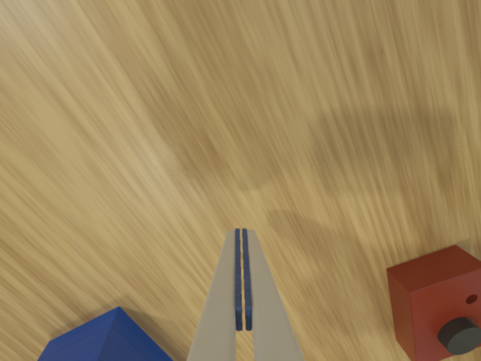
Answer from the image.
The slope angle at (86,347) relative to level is 90°.
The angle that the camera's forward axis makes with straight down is 22°.
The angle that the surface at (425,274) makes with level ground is 90°.
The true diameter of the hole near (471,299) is 0.7 cm.
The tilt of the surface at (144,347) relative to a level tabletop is 90°.
